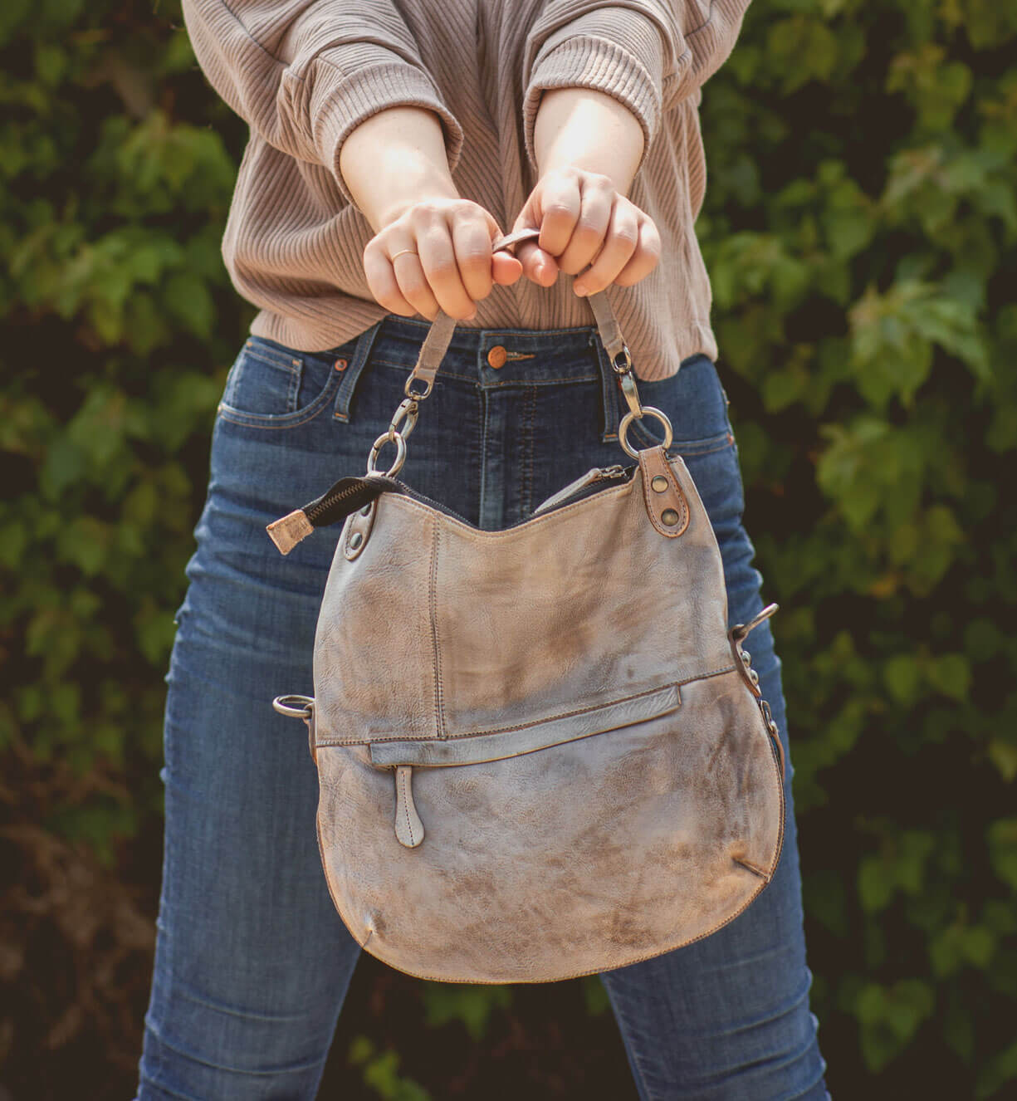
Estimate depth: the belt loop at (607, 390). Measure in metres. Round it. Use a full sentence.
The belt loop at (607, 390) is at a depth of 1.32 m.
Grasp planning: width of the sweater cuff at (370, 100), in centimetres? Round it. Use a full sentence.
For the sweater cuff at (370, 100), the width is 9 cm.
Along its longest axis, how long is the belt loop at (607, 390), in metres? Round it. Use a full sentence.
Judging from the image, the belt loop at (607, 390) is about 0.08 m long.
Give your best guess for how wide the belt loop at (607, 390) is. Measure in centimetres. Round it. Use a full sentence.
The breadth of the belt loop at (607, 390) is about 1 cm.
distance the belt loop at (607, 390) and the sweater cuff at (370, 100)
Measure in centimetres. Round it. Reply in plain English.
Straight-line distance, the belt loop at (607, 390) to the sweater cuff at (370, 100): 28 cm.
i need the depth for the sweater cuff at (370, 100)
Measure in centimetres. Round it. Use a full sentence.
From the viewpoint of this photo, the sweater cuff at (370, 100) is 115 cm away.
